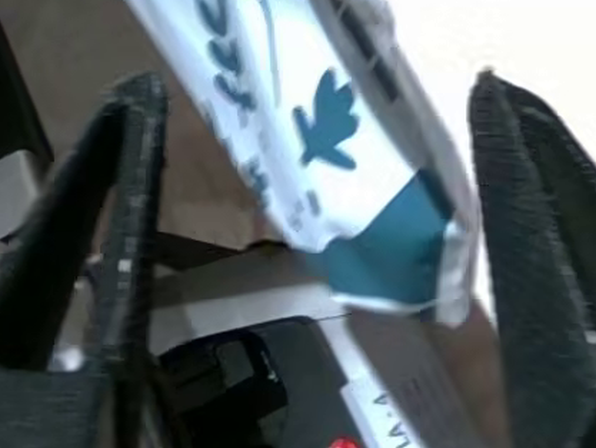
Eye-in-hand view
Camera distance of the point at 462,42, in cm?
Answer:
36.1cm
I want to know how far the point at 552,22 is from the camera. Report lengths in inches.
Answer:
13.9in
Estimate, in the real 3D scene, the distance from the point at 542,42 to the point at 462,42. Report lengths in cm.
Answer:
3.0cm
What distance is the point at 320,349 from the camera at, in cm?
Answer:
87.6cm
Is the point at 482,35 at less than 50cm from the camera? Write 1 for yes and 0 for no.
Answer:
1
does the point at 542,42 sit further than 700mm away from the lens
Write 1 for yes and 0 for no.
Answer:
0
